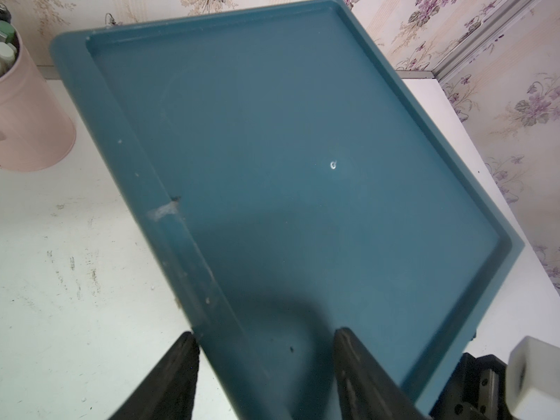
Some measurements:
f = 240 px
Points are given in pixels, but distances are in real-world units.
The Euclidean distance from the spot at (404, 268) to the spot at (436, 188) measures 64 mm.
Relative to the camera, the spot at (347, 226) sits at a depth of 118 mm.
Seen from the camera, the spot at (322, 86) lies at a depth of 144 mm.
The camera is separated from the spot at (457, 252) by 143 mm.
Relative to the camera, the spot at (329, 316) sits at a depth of 98 mm.
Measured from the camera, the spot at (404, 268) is 123 mm away.
